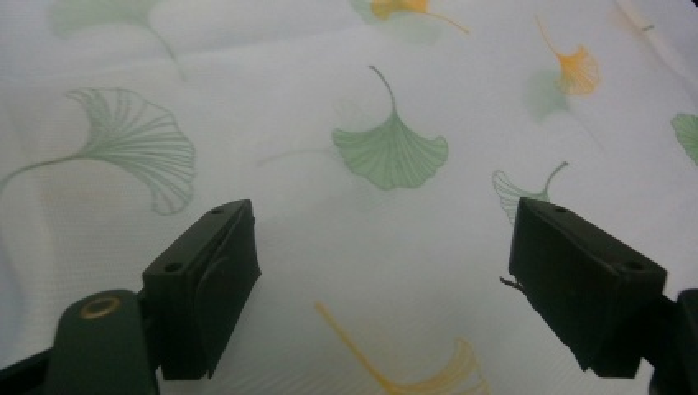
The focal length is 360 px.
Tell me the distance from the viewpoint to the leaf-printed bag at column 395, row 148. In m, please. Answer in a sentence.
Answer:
The depth is 0.163 meters.
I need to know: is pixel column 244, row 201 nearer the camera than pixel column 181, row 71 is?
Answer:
yep
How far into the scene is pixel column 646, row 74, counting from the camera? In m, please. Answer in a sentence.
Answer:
It's about 0.247 meters away.
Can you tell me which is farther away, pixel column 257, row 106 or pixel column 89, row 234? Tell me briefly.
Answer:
Looks like pixel column 257, row 106.
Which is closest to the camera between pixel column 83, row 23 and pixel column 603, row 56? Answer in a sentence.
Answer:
Pretty sure it's pixel column 83, row 23.
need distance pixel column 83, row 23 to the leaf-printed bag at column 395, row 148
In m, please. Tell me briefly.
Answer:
Roughly 0.138 meters.
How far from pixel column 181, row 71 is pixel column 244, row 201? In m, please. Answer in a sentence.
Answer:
My estimate is 0.087 meters.
